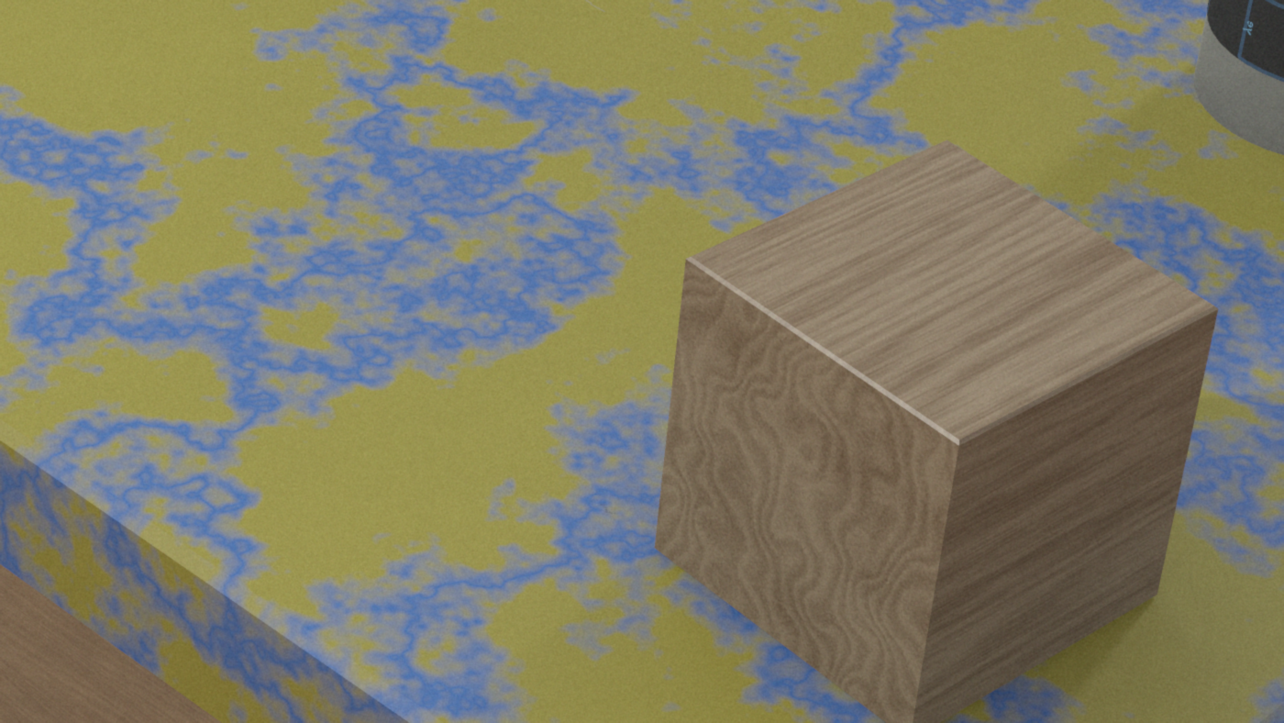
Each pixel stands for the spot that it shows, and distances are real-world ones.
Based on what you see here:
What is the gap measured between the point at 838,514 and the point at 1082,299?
0.158 ft

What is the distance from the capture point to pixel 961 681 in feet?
1.780

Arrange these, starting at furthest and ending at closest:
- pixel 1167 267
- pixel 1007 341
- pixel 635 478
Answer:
pixel 1167 267 → pixel 635 478 → pixel 1007 341

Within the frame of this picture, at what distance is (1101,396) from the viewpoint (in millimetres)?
529

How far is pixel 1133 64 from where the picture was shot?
70.4 cm

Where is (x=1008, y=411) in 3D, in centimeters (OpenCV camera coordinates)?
(5.1, 0.7, 51.5)

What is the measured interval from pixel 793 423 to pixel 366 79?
17.1cm

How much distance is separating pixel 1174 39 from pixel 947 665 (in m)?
0.214

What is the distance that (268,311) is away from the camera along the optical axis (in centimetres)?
61.5

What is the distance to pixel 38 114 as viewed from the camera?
0.658 metres

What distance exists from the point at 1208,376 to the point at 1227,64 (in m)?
0.084

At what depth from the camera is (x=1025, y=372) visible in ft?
1.715

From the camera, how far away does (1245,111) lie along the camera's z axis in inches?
26.86

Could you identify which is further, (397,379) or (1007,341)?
(397,379)

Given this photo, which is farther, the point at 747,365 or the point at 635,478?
the point at 635,478

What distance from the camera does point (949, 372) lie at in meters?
0.521

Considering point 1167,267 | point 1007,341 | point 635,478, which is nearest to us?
point 1007,341

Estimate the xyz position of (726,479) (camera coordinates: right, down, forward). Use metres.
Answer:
(0.013, 0.018, 0.551)

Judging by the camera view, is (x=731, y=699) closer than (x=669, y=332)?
Yes

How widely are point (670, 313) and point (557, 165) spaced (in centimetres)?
4.8

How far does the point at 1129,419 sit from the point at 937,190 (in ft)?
0.158

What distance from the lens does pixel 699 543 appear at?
1.845 ft

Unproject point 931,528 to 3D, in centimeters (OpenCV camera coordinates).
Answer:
(4.1, 2.4, 51.9)
